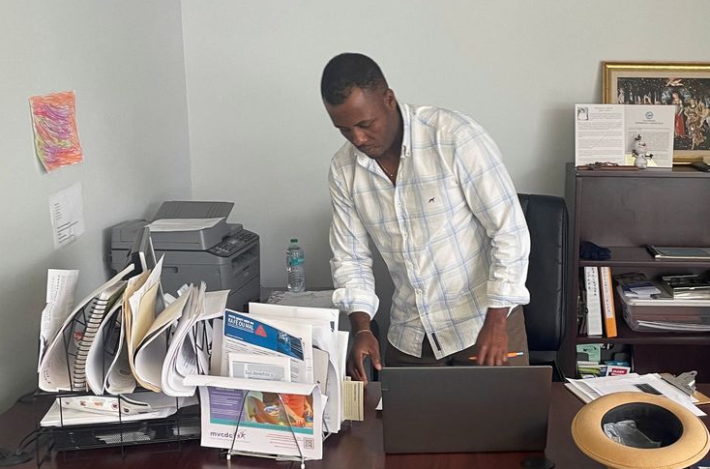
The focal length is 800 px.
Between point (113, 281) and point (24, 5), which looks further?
point (24, 5)

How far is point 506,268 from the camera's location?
6.47ft

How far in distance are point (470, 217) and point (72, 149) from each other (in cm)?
114

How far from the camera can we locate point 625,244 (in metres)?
3.25

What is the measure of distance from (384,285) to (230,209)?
0.82 metres

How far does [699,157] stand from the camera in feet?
10.3

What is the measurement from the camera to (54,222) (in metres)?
2.17

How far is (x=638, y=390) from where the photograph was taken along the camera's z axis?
72.3 inches

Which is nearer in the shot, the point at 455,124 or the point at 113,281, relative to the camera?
the point at 113,281

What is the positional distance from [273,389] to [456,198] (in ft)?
2.48

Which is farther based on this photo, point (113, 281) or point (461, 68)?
point (461, 68)

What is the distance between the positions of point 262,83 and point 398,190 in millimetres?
1386

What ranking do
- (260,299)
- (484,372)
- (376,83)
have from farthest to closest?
(260,299) > (376,83) > (484,372)

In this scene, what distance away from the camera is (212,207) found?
2.85 meters

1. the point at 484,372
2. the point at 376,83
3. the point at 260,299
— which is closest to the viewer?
the point at 484,372

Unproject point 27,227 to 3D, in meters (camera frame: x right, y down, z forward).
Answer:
(-0.84, -0.02, 2.04)

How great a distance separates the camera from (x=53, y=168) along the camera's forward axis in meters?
2.15

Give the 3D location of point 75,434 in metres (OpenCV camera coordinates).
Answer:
(-0.58, 0.42, 1.65)

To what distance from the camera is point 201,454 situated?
64.5 inches

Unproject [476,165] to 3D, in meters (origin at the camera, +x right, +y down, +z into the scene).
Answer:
(0.30, -0.17, 1.99)

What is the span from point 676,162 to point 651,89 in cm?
31

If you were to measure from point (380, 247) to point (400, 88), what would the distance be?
1.23m

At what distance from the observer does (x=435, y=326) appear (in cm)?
215
